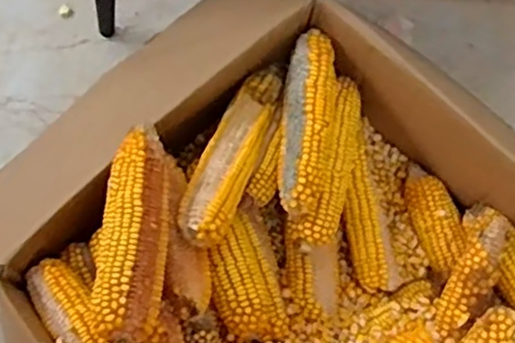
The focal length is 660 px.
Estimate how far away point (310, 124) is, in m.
0.617
